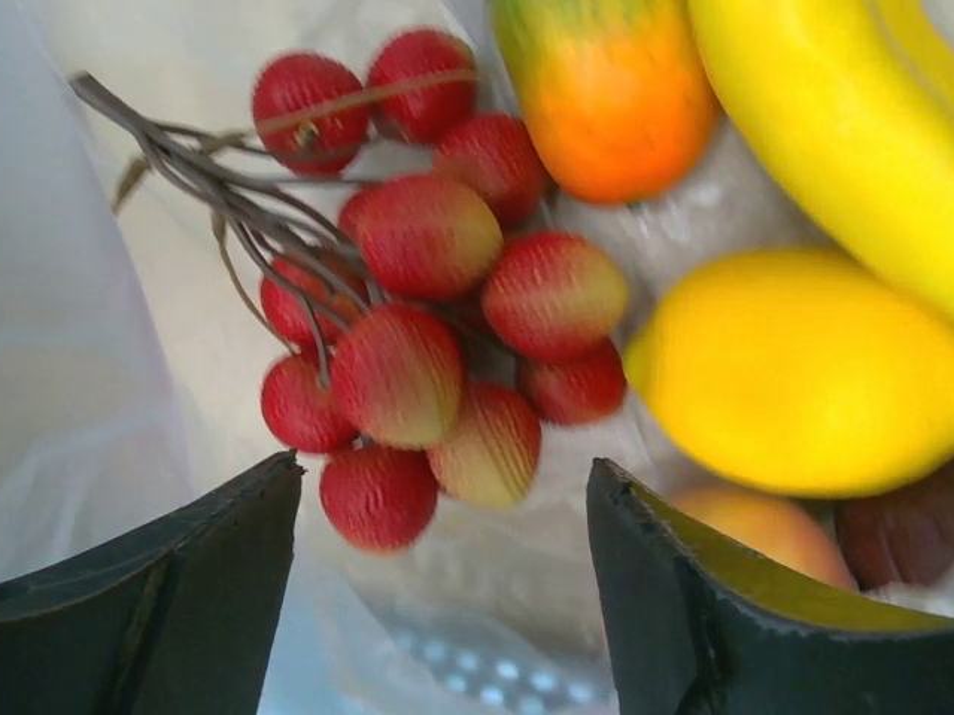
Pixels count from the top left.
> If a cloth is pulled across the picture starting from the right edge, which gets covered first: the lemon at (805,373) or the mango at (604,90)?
The lemon.
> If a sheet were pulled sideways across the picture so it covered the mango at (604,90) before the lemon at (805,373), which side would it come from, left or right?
Left.
